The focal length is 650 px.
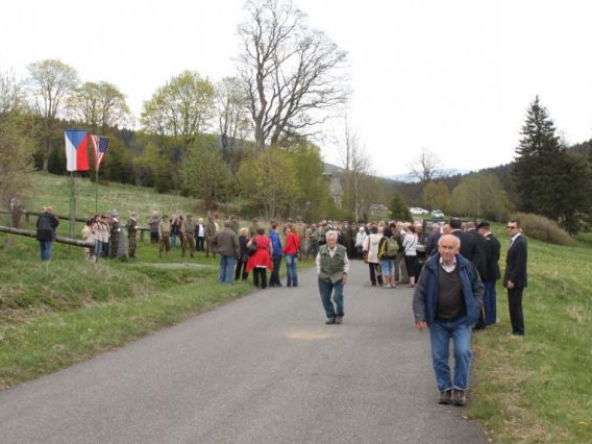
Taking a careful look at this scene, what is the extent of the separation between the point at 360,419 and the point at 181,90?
63.1 meters

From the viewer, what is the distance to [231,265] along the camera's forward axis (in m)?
18.2

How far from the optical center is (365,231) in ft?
83.4

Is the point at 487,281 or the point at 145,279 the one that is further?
the point at 145,279

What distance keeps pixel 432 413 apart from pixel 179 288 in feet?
36.6

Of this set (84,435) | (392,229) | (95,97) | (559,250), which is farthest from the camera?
(95,97)

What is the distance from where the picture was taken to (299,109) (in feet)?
163

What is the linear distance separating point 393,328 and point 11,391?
6.44 metres

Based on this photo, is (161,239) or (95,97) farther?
(95,97)

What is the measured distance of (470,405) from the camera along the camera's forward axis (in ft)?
21.4

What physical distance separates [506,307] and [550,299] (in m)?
5.54

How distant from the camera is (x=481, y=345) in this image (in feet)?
32.0

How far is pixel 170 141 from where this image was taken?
66.3 m

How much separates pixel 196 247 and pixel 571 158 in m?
53.0

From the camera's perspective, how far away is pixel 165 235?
2464 cm

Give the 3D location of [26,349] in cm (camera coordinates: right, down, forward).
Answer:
(-363, 172, 875)

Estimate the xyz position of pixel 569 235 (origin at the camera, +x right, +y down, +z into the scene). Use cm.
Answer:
(2719, 129, 6405)

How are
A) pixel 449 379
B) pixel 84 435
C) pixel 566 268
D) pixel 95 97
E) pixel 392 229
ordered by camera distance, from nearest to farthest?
pixel 84 435
pixel 449 379
pixel 392 229
pixel 566 268
pixel 95 97

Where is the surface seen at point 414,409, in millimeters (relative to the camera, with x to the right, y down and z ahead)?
(1174, 1857, 6411)

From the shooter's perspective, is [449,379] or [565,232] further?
[565,232]

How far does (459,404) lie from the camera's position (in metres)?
6.58

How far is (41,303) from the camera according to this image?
1203 centimetres

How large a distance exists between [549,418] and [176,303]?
353 inches
